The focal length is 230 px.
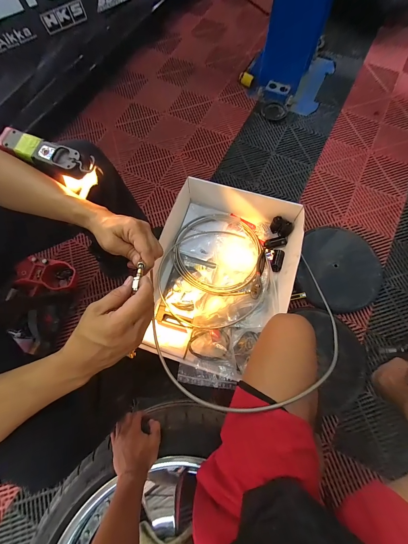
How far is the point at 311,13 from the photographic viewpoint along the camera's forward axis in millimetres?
959

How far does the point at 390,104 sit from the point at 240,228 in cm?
106.8

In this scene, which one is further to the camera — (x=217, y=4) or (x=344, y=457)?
(x=217, y=4)

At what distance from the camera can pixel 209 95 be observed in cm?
121.1

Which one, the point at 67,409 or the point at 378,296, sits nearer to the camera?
the point at 67,409

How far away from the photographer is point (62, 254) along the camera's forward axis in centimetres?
93.7

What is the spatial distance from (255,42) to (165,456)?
198.4 centimetres

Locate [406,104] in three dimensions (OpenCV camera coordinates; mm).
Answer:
(993, -823, 1127)

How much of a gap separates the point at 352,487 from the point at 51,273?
1167 mm

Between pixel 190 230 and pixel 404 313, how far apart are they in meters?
0.850

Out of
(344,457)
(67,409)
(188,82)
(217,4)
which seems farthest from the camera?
(217,4)

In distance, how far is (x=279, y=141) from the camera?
1.113 meters

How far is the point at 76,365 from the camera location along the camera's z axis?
28.5 centimetres

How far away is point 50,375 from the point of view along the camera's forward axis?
28.2 centimetres

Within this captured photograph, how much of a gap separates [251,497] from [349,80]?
5.344 ft

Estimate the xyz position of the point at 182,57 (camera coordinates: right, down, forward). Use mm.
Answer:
(-122, -1236, 1324)

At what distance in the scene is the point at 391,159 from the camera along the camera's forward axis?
104.5 centimetres

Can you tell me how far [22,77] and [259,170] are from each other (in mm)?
1024

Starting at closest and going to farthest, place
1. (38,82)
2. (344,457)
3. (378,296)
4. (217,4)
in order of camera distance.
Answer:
(344,457)
(378,296)
(38,82)
(217,4)

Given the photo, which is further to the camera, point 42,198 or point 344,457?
point 344,457

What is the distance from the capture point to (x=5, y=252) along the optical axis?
0.542 m

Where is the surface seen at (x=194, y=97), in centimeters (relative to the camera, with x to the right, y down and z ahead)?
(-5.0, -92.6, 122.0)

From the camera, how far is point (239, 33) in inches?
54.42
